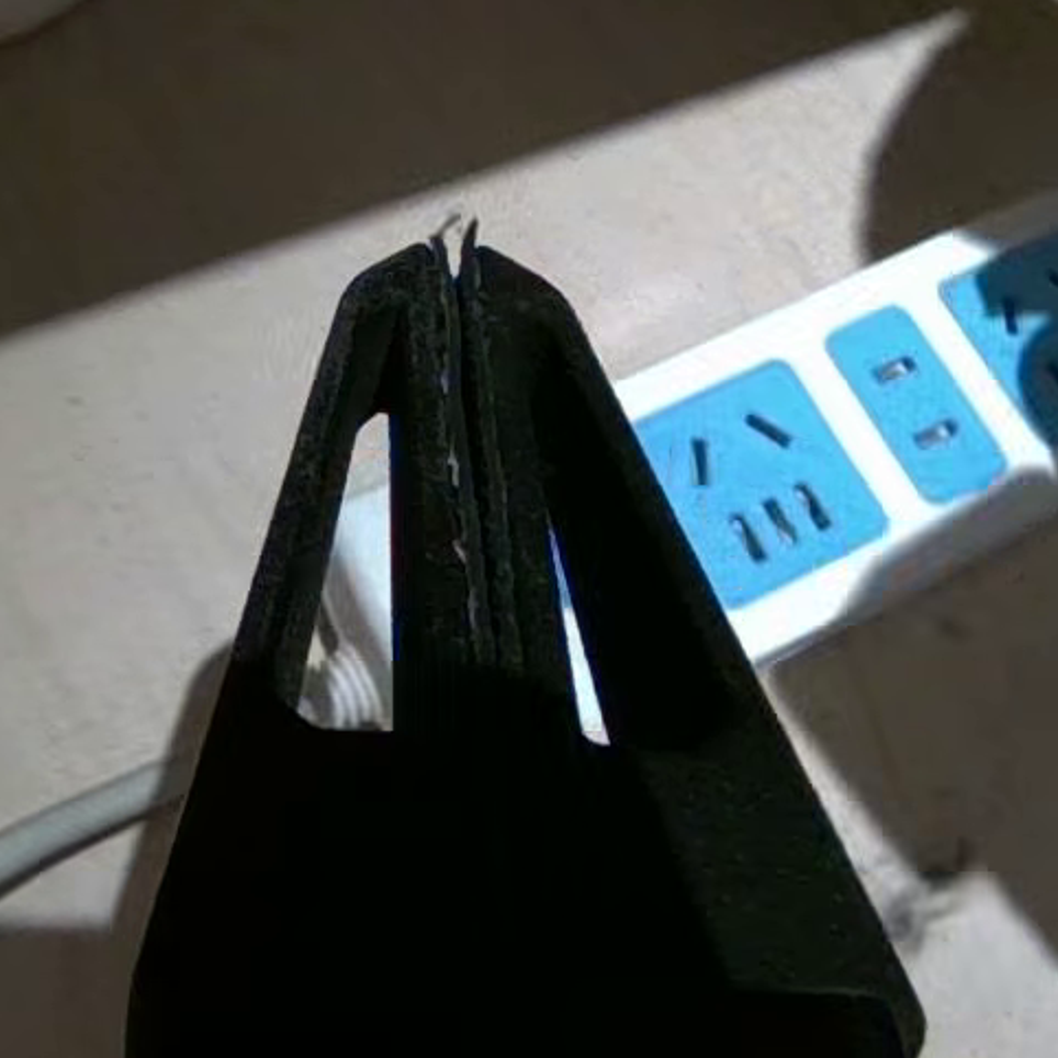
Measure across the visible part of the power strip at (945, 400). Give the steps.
True size: about 5.9 cm
Edge pixels: (877, 264), (1014, 537)
Size in the image = sqrt((1014 - 877)^2 + (537 - 264)^2) = 305 px
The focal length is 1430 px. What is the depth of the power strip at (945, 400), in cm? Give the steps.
Depth = focal length * true size / size in the image = 1430 * 5.9 / 305 = 27.7 cm
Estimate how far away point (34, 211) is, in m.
0.29
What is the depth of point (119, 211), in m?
0.29
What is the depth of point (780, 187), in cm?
31.0
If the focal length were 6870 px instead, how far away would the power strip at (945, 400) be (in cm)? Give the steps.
Depth = focal length * true size / size in the image = 6870 * 5.9 / 305 = 132.9 cm
